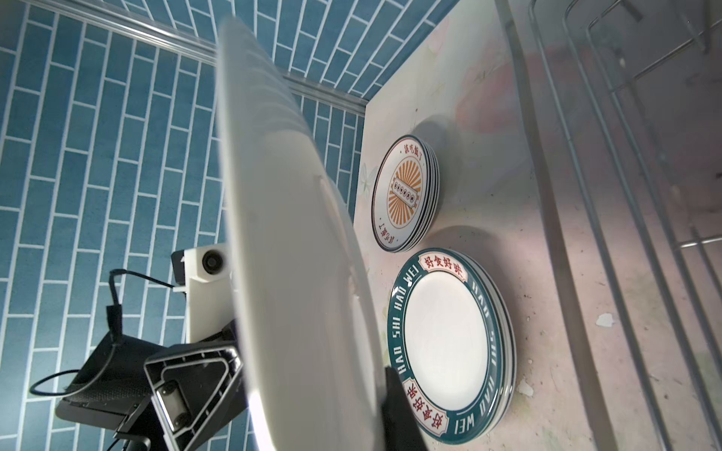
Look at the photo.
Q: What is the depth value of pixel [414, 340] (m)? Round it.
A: about 0.35m
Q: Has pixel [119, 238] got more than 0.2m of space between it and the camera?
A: yes
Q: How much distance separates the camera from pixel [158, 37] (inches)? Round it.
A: about 22in
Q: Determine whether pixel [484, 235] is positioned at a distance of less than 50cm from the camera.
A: yes
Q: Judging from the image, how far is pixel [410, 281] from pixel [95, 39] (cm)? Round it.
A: about 80cm
